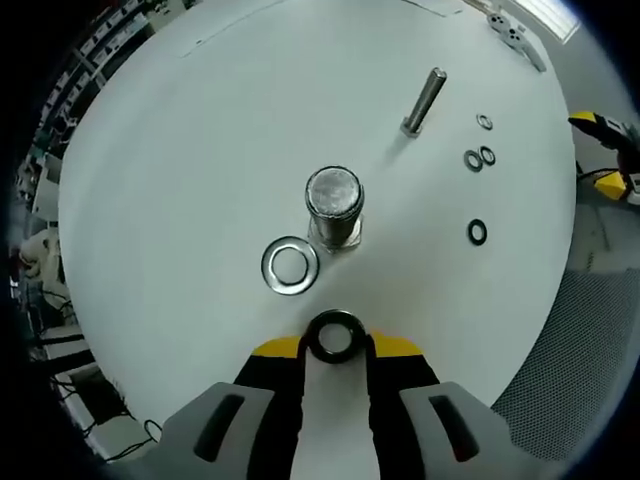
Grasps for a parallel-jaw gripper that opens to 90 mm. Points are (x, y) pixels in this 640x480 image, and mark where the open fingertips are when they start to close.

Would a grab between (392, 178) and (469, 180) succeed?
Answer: No

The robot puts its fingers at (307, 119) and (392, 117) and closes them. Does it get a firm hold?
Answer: No

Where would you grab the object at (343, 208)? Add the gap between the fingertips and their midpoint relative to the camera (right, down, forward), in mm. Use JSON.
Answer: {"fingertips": [[289, 217], [379, 211]], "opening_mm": 40, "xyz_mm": [1, -13, 93]}

